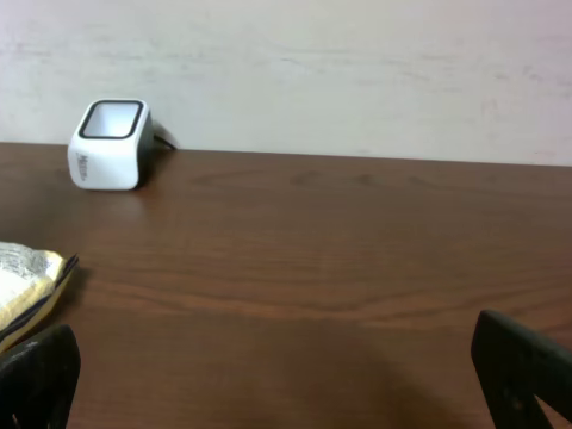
Q1. So how far away from us is the scanner in this picture? Answer in millimetres. Digits only.
A1. 458

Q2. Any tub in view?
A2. No

